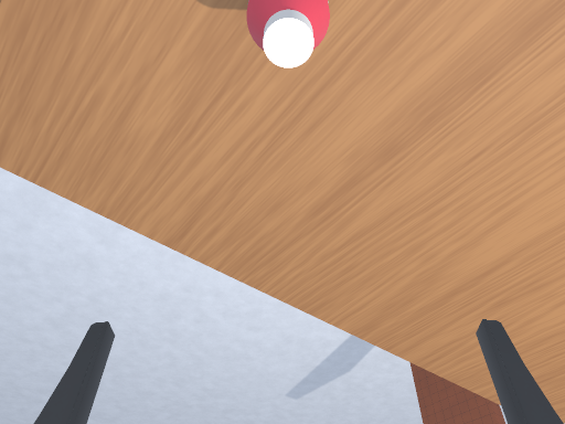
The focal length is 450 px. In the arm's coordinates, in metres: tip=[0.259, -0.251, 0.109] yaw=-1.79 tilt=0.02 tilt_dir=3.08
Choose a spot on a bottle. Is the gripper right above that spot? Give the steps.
Bottle: pixel (288, 28)
Where the gripper would land: (289, 35)
Offset right in the picture ≈ 0.000 m
Offset up in the picture ≈ 0.004 m
Picture right, in the arm's axes = (cos(yaw), sin(yaw)) = (cos(-1.79), sin(-1.79)) = (-0.217, -0.976)
Picture up, in the arm's axes = (-sin(yaw), cos(yaw)) = (0.976, -0.217)
Move = offset right × picture right + offset up × picture up = 0.000 × (-0.217, -0.976) + 0.004 × (0.976, -0.217) = (0.004, -0.001) m
New position = tip + move = (0.259, -0.251) + (0.004, -0.001) = (0.263, -0.252) m
Distance to move = √(0.004² + (-0.001)²) = 0.004 m
Lined up (within 0.02 m)? 0.004 < 0.02, so yes
